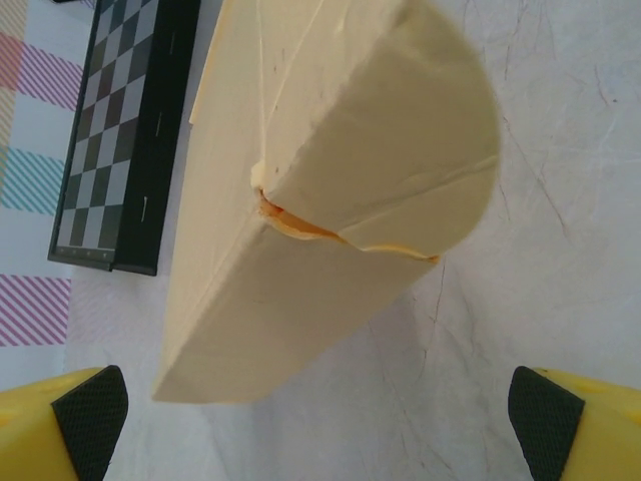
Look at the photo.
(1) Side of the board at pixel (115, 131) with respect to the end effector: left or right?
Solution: left
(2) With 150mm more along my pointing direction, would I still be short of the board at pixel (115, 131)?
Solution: yes
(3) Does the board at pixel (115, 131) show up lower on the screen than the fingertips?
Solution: no
